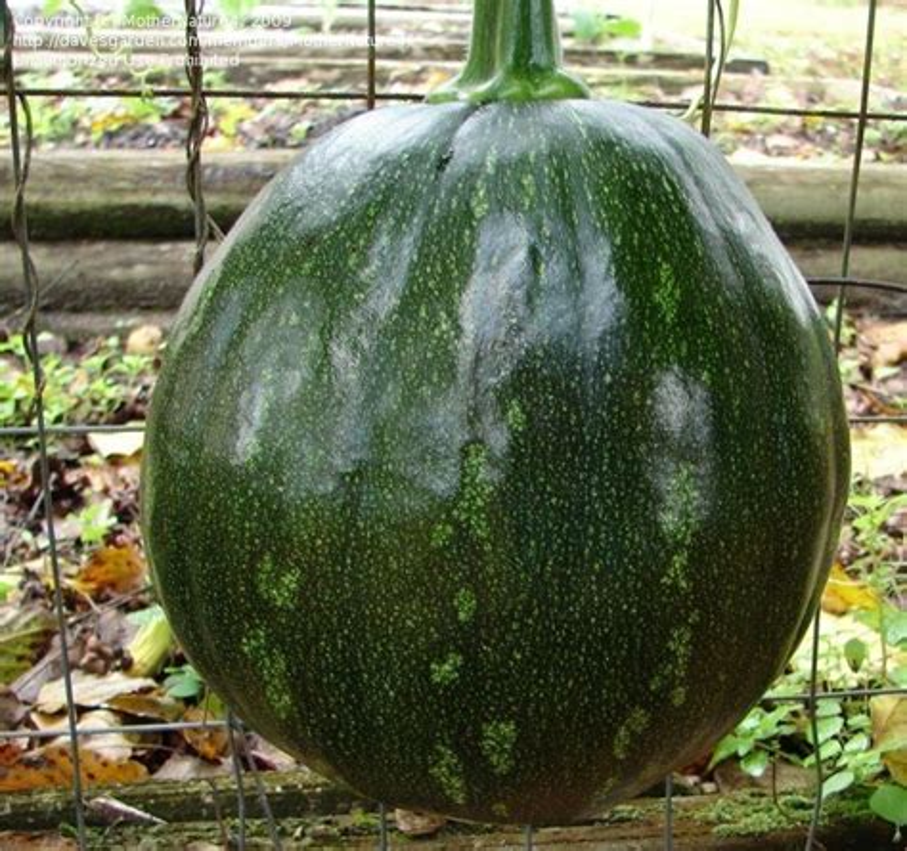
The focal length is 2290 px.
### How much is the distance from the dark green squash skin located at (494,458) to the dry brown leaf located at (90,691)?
Close to 49.3 cm.

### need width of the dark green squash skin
About 20.4 cm across.

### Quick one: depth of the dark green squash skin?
Approximately 66.3 cm.

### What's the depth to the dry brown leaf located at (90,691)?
Roughly 110.3 cm from the viewpoint.

